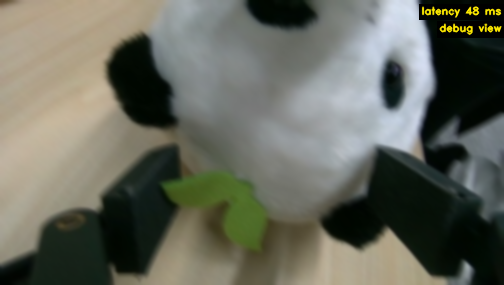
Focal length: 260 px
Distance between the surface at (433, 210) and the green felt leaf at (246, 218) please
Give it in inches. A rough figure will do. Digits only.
2
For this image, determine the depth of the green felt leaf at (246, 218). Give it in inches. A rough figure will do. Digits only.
3
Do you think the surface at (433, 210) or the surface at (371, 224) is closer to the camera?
surface at (433, 210)
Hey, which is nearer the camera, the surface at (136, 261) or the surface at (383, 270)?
surface at (136, 261)
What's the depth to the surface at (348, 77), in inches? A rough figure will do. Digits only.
3
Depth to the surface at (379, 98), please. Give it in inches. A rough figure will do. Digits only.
3
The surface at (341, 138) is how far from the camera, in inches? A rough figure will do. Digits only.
3
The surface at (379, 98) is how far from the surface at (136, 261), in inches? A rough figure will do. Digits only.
4
